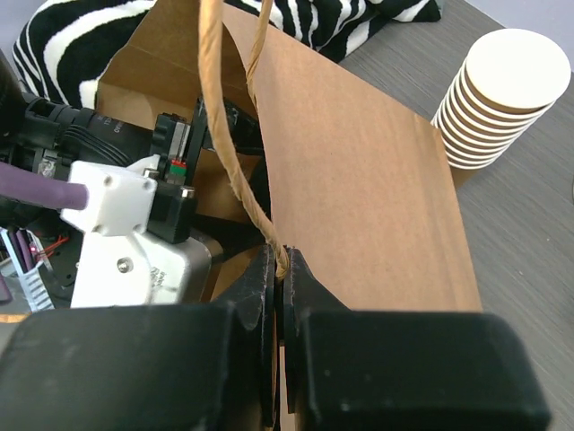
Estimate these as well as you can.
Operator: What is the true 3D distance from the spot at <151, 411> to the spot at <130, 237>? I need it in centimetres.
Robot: 10.0 cm
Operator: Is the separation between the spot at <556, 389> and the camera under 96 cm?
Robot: Yes
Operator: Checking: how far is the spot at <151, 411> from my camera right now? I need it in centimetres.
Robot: 2.9 cm
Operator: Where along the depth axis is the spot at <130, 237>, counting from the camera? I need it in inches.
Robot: 4.7 in
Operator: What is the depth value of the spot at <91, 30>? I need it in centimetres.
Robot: 44.9 cm
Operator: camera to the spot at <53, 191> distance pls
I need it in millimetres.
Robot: 94 mm
